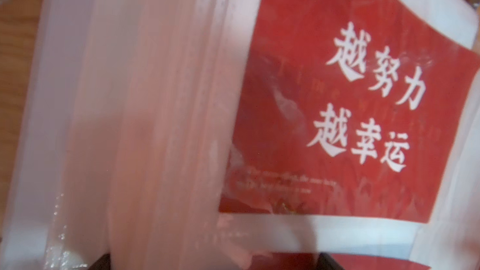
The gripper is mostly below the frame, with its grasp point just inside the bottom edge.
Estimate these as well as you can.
1. Is it a move to the right to line the TCP up with the red card at (356, 81)?
Yes.
2. If we only count the gripper's forward direction, how far is the red card at (356, 81) from the fingertips in millimeters? A rough figure will do. Spell it out.
Thirty millimetres.
